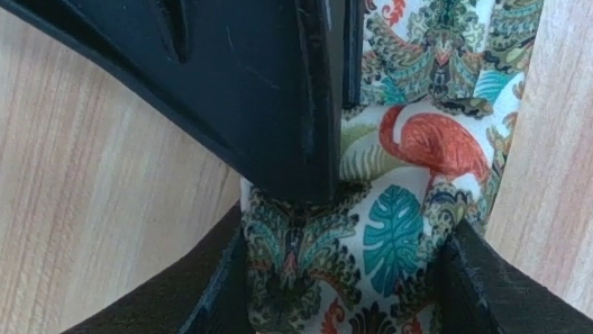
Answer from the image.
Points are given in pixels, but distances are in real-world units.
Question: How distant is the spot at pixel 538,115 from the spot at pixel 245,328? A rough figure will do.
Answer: Around 3 inches.

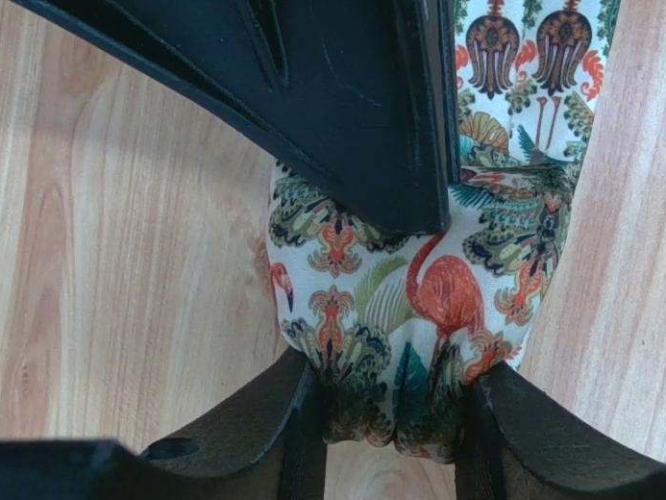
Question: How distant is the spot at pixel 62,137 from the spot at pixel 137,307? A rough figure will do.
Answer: Around 2 inches.

